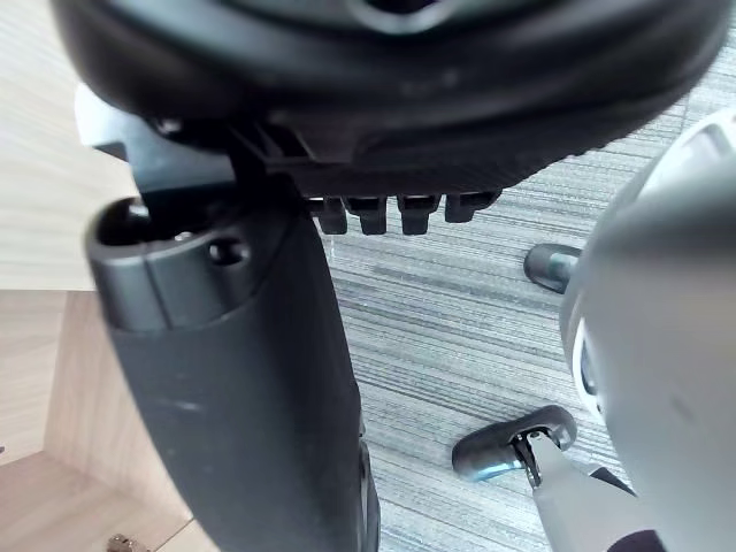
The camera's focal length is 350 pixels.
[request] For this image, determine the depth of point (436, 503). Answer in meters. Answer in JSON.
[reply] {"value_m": 0.566}
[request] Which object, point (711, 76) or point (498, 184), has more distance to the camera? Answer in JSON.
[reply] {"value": "point (711, 76)"}
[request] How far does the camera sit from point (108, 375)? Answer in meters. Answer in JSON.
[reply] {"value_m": 0.607}
